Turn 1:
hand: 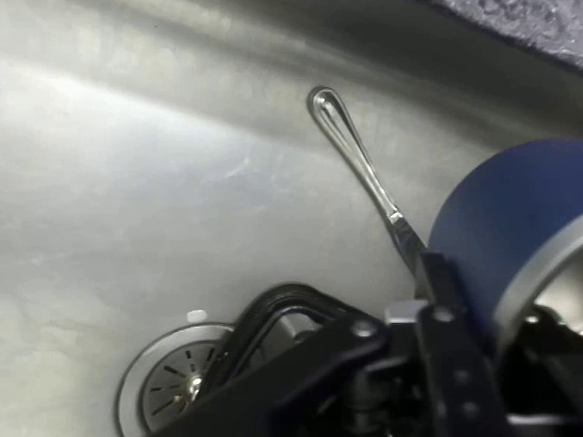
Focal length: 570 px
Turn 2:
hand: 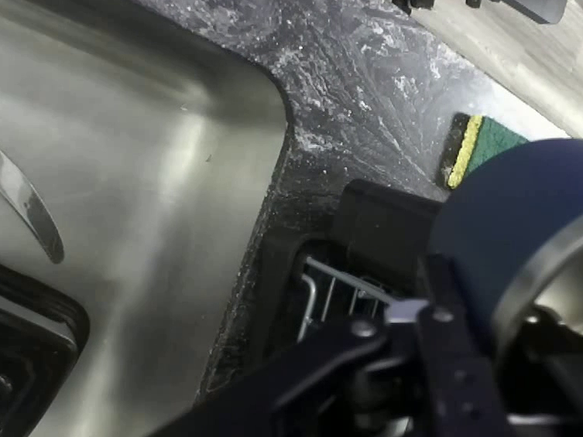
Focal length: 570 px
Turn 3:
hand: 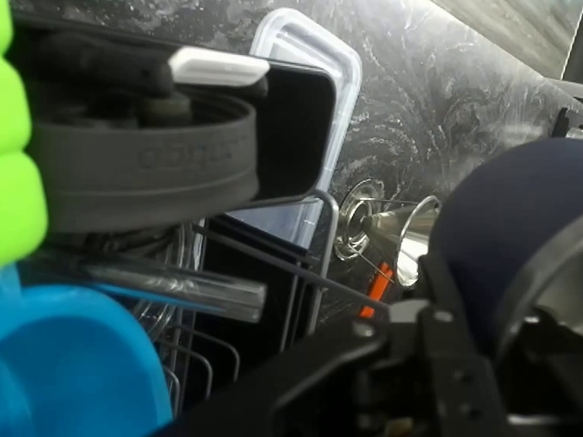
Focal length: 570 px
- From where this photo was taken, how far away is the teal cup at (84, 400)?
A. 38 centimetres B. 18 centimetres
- B
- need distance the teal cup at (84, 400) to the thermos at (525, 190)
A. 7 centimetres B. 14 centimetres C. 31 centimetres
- B
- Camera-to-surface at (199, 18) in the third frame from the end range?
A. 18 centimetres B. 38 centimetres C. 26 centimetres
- B
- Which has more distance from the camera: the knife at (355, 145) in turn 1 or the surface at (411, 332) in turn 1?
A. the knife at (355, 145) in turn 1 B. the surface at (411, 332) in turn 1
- A
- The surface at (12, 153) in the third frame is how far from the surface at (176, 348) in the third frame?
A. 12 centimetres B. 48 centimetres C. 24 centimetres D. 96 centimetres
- C
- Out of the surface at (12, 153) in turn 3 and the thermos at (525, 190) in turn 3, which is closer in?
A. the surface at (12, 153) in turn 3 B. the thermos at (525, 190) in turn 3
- A
